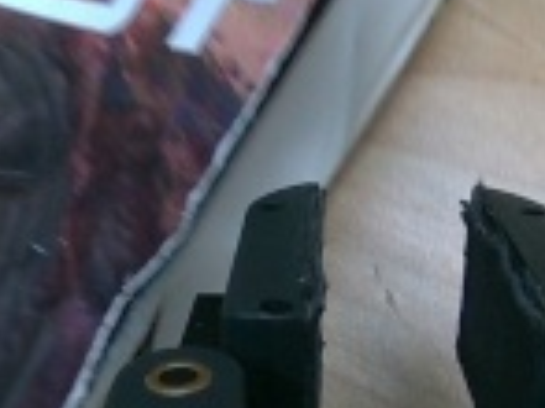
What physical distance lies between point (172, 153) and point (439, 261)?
0.046 metres

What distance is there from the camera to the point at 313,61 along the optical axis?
149 millimetres

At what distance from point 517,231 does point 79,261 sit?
66 millimetres

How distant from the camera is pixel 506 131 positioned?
138 mm

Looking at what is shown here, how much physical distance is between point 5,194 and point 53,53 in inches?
1.02

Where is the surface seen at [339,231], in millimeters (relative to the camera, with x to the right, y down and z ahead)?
(11, 5, 134)

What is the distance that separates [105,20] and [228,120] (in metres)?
0.032

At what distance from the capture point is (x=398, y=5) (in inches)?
5.98

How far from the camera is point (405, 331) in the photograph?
125 millimetres

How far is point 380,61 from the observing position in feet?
0.482

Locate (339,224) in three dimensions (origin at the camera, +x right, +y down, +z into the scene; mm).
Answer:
(11, 3, 134)

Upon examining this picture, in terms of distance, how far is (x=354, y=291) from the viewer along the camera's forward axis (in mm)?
129

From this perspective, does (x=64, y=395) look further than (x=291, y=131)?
No

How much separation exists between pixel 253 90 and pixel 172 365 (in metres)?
0.065

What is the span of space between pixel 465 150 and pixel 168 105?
0.166 feet

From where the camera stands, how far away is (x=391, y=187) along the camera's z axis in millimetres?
136

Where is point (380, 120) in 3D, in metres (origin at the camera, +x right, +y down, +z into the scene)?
(0.019, -0.015, 0.142)

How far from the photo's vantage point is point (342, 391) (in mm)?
122

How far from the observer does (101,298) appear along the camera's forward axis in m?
0.117
